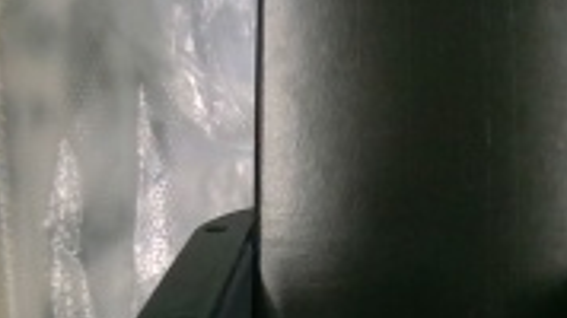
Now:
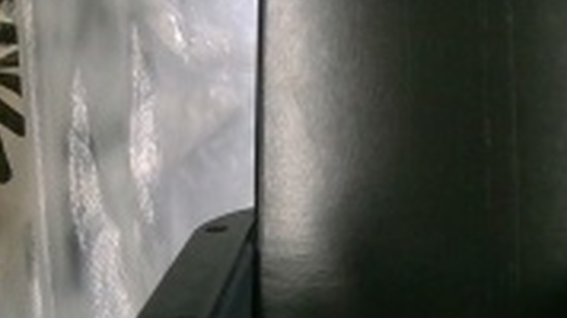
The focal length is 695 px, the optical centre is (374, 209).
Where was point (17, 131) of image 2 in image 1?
out of view
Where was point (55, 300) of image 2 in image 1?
out of view
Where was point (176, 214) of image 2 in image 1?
out of view
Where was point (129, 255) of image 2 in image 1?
out of view
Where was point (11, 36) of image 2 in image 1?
out of view
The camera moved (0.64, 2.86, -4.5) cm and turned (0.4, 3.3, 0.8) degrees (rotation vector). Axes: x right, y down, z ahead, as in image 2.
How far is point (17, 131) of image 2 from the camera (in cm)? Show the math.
In image 1: out of view, so can't triangulate
Depth ~ 18.9 cm
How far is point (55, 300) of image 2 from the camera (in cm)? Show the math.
In image 1: out of view, so can't triangulate
Depth ~ 19.0 cm
